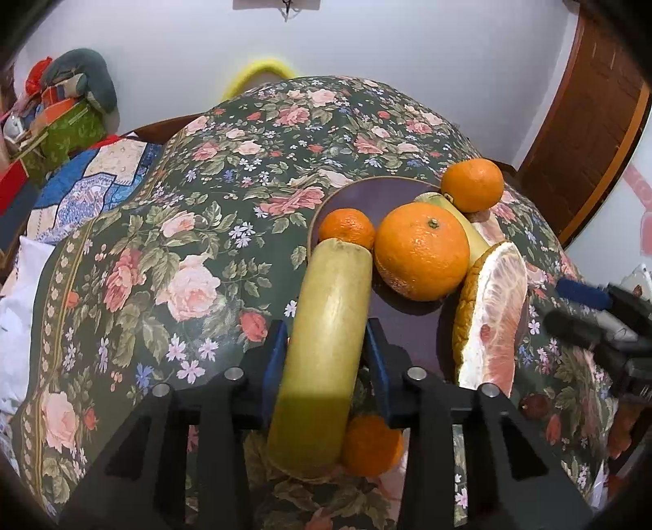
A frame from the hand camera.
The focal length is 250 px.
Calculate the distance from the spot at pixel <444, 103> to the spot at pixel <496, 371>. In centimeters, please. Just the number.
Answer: 172.7
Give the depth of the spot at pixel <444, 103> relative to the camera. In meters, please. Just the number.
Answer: 1.260
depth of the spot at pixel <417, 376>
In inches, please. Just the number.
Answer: 2.9
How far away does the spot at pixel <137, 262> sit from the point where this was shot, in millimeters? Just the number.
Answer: 149
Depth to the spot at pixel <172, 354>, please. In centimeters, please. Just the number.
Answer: 11.7
